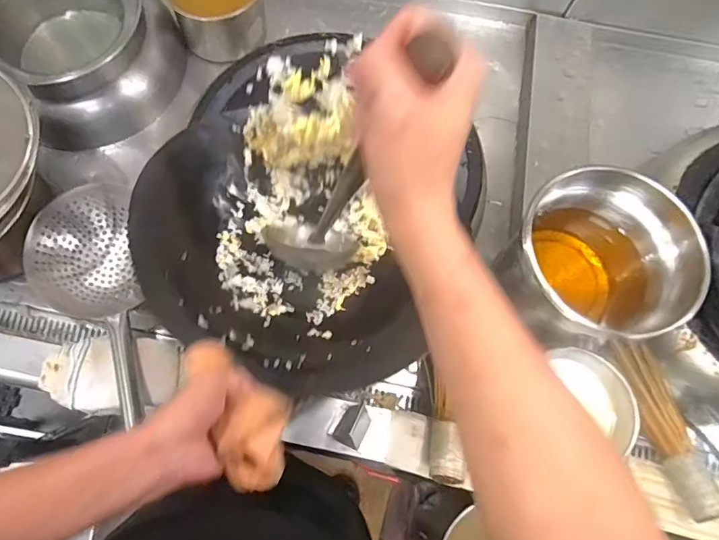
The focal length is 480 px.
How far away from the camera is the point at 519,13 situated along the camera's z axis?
108.6 cm

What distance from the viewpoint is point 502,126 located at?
0.981 metres

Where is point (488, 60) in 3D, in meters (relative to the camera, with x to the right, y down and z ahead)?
(0.257, -0.430, 1.045)

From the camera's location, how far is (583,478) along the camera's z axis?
266 mm

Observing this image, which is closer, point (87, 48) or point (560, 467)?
point (560, 467)

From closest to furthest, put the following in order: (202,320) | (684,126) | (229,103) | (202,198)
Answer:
(202,320), (202,198), (229,103), (684,126)

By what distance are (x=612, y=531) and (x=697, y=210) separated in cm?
76.3

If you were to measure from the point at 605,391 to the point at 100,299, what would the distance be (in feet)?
2.665

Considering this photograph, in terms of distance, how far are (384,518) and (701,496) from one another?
837 mm

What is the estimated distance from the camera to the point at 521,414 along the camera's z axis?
27.9 centimetres

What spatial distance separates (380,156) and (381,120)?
0.020 metres

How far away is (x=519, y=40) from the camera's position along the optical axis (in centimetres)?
106.5

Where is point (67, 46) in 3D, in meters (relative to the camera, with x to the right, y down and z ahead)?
(-0.568, -0.433, 0.882)

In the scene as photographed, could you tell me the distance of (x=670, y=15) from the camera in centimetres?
122.2

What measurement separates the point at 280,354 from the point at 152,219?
23.5 centimetres

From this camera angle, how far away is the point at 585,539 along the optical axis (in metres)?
0.257

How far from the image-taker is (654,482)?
2.596 feet

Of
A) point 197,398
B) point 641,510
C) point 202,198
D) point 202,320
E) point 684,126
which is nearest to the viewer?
point 641,510

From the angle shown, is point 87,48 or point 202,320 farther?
point 87,48

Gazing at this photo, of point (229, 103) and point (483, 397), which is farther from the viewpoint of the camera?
point (229, 103)

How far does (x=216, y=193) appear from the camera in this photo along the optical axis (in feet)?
2.227

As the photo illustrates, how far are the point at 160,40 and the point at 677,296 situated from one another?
3.091ft

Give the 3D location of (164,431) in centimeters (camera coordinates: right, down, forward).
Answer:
(-15.4, 12.7, 35.6)
